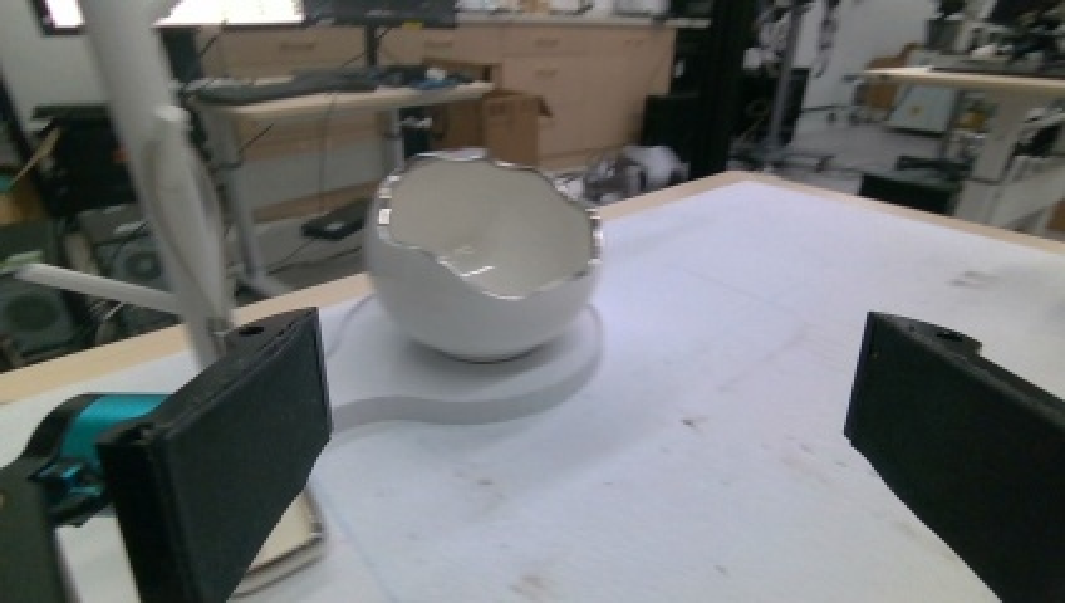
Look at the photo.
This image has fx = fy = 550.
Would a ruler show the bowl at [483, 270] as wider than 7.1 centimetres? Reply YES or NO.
YES
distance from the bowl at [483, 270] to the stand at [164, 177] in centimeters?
19.1
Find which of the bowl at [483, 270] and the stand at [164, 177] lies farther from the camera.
bowl
